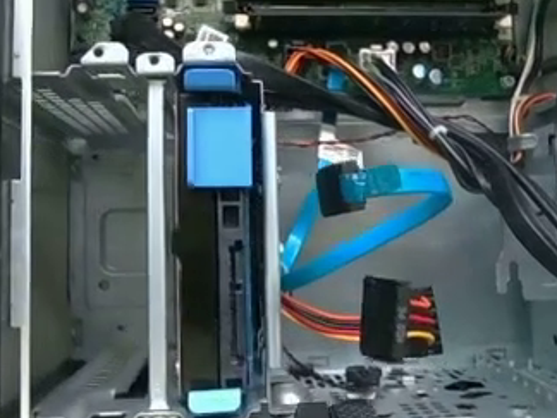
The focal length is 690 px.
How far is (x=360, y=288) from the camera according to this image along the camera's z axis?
0.385 metres

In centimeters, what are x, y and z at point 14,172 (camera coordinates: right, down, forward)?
(-8.1, -1.1, 20.9)

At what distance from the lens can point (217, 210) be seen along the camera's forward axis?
228 millimetres

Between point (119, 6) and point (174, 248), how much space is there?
0.189 metres

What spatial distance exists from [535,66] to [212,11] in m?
0.180

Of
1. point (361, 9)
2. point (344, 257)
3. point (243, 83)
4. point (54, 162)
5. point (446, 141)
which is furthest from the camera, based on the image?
point (361, 9)

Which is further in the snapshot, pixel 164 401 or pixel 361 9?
pixel 361 9

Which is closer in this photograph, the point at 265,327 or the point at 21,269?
the point at 21,269

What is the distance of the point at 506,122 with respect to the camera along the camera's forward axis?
1.249 feet

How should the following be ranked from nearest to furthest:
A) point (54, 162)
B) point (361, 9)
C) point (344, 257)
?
point (344, 257) → point (54, 162) → point (361, 9)

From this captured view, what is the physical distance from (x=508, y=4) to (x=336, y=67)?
10.7cm

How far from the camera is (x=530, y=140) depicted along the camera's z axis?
0.342m

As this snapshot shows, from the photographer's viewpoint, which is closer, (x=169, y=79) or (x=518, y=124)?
(x=169, y=79)

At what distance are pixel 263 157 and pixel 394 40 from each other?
6.54 inches

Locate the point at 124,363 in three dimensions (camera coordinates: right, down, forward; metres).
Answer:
(-0.070, 0.070, 0.316)

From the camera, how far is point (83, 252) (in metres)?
0.371

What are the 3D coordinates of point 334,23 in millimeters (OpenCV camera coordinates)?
(29, -96, 348)

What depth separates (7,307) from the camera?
0.207 meters

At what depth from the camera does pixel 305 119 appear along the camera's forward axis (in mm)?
326

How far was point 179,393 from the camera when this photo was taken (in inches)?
8.87

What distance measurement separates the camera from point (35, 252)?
300mm

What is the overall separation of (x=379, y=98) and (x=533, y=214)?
0.290 feet

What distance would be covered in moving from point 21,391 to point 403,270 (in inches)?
9.15
